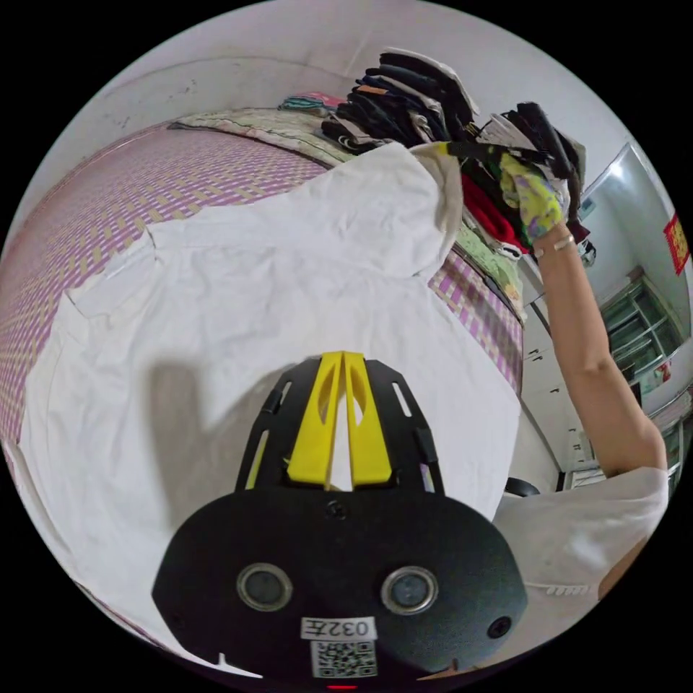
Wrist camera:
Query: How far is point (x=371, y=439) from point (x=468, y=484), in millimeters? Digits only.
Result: 212
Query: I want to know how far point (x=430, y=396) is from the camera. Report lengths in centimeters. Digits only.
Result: 21.4
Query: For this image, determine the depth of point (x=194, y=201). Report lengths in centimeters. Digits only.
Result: 22.0
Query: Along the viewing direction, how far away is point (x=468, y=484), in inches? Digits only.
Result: 7.3
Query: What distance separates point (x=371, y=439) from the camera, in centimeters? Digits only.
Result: 7.3
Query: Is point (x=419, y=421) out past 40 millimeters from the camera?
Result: Yes.
